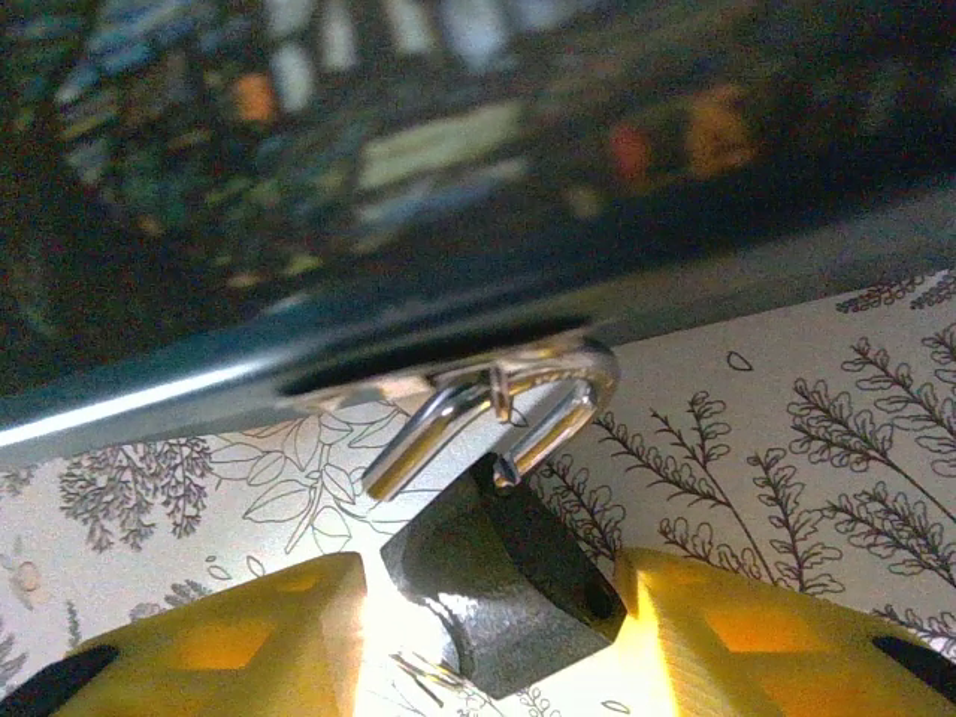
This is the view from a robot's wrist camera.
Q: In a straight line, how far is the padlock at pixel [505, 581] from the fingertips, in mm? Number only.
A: 5
